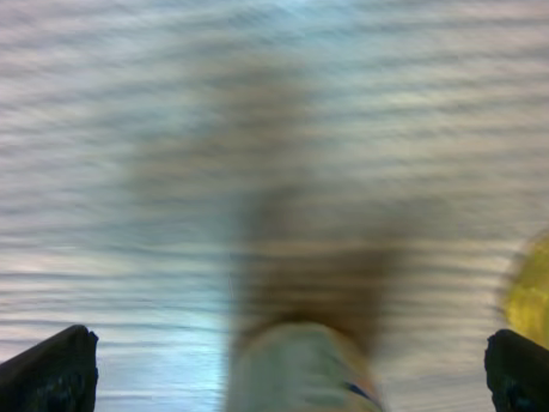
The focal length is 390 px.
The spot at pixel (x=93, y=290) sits 16.3 cm from the camera.
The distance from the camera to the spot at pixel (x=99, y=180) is 14.9 cm.
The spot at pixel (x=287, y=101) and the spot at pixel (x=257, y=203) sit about 4.1 cm from each other.
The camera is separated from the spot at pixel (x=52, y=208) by 15.2 cm.
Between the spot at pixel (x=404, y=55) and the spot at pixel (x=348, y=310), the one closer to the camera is the spot at pixel (x=404, y=55).
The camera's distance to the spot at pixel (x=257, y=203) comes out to 15.4 cm.
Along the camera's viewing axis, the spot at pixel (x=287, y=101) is 14.2 cm out.
